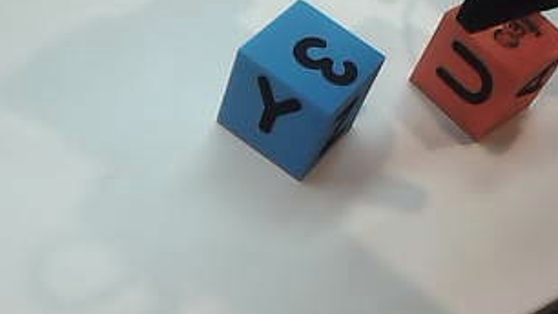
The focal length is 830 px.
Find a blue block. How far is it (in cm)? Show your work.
Pixel: (303, 73)
Edges: (254, 147), (338, 25)
Size in the image = sqrt((338 - 254)**2 + (147 - 25)**2) = 148 px
Real size ~ 6.8 cm
Depth = focal length * real size / size in the image = 830 * 6.8 / 148 = 38.1 cm
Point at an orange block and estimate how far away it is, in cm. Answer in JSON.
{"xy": [482, 75], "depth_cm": 40.8}
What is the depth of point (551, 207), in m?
0.418
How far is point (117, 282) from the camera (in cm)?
32.9
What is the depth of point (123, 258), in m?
0.336
